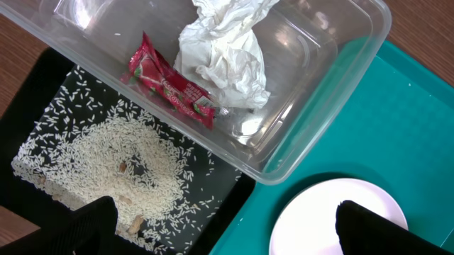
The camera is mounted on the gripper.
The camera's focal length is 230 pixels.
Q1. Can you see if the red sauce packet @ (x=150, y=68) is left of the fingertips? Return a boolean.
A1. true

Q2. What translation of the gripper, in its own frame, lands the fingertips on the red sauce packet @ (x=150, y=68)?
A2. left by 84 mm; up by 20 mm; forward by 183 mm

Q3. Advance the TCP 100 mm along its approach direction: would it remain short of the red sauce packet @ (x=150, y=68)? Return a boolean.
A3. true

